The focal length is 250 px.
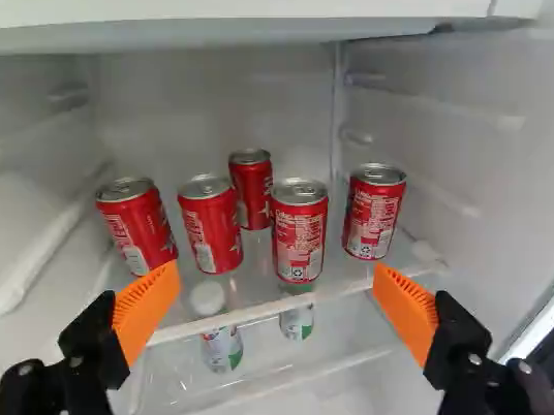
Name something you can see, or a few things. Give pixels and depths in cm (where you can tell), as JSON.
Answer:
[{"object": "white ledge", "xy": [219, 10], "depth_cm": 12.5}, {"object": "glass shelf", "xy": [249, 314]}]

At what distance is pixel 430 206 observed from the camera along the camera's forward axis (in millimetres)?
289

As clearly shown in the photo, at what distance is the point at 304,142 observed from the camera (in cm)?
44.9

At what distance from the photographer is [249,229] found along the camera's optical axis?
350 millimetres

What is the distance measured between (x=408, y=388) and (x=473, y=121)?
1.292ft

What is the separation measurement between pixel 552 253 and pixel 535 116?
0.351 feet

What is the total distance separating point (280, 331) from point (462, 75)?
403 millimetres

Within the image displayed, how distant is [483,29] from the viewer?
0.658ft

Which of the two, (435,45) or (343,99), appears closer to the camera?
(435,45)

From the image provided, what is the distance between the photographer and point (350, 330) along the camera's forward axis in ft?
1.31

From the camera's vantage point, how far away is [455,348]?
4.15 inches

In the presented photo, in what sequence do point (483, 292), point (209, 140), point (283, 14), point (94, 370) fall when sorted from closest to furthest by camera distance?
point (94, 370) < point (283, 14) < point (483, 292) < point (209, 140)

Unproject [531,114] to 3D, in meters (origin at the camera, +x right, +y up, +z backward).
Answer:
(0.194, 0.071, -0.181)

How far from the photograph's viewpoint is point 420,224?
309mm

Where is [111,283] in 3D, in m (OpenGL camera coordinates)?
(-0.196, -0.090, -0.290)

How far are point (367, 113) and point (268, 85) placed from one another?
0.16m

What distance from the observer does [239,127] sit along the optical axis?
409 mm

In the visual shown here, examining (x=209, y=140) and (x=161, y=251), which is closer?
(x=161, y=251)
